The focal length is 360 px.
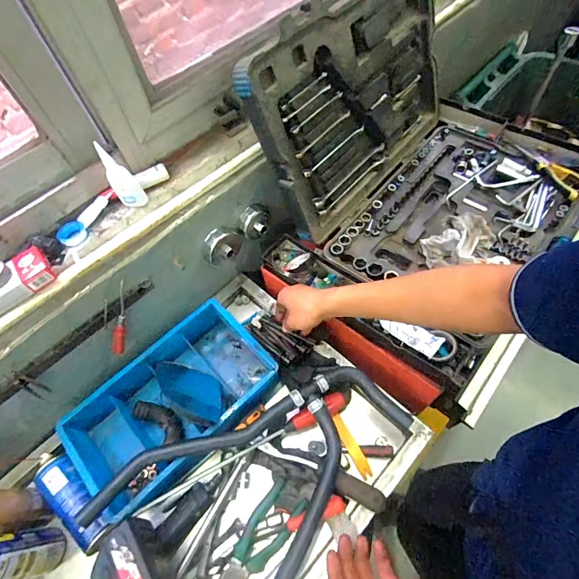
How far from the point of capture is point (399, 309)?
0.520m

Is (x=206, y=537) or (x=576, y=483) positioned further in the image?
(x=206, y=537)

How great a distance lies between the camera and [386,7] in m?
0.644

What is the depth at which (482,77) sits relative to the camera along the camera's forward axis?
47.53 inches

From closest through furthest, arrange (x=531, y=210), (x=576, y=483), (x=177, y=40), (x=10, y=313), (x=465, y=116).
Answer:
1. (x=576, y=483)
2. (x=10, y=313)
3. (x=531, y=210)
4. (x=465, y=116)
5. (x=177, y=40)

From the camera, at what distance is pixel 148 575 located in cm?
48.4

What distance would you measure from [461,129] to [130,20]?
1246mm

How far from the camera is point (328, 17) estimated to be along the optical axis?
1.847 feet

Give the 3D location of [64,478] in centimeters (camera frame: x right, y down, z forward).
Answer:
(-37.5, 31.5, 60.3)

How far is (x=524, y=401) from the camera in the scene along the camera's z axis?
28.49 inches

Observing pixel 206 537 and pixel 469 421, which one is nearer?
pixel 206 537

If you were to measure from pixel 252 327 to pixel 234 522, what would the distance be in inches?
13.14

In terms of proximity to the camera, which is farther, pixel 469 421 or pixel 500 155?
pixel 500 155

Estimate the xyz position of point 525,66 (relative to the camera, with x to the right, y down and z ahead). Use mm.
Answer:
(830, -787, 1271)

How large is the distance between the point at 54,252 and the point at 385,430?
0.616 metres

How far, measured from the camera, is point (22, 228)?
0.533 m

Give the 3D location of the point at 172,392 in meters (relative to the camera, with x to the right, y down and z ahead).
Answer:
(-0.223, 0.196, 0.687)

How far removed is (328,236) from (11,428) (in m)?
0.664

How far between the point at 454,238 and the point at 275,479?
538 millimetres

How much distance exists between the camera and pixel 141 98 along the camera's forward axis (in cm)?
54.2

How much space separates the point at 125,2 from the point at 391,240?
1.319 metres

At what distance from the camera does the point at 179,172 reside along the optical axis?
60.7 centimetres

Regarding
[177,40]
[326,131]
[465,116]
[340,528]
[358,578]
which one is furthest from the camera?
[177,40]
